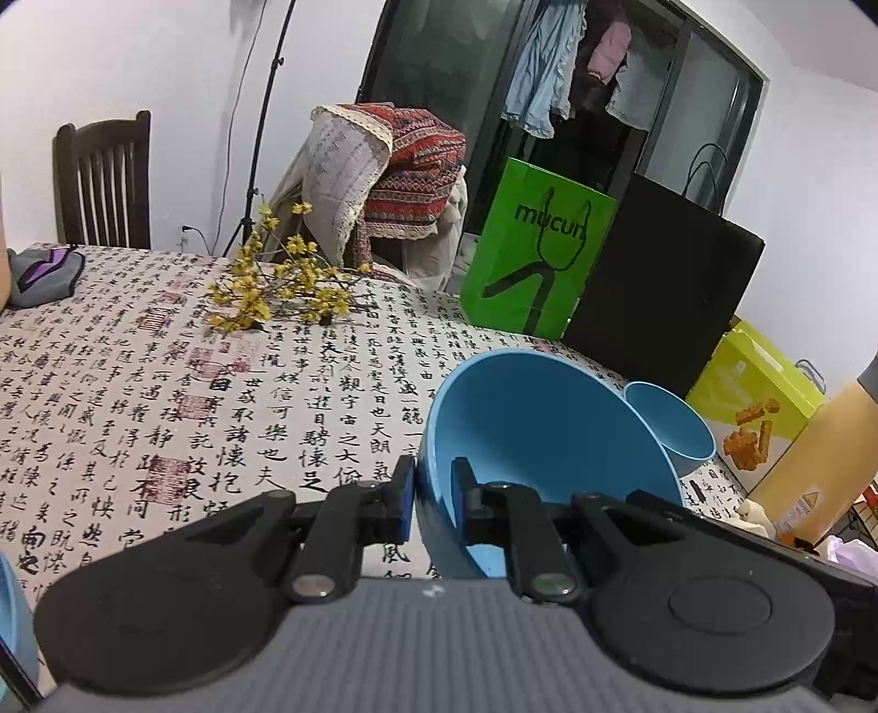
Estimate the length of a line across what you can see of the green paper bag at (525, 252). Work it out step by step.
Real size ~ 19.3 cm
Edges: (480, 236), (588, 275)
Size in the image = sqrt((588 - 480)**2 + (275 - 236)**2) = 115 px
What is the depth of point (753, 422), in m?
0.503
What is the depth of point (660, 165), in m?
2.018
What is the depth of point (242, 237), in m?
1.644
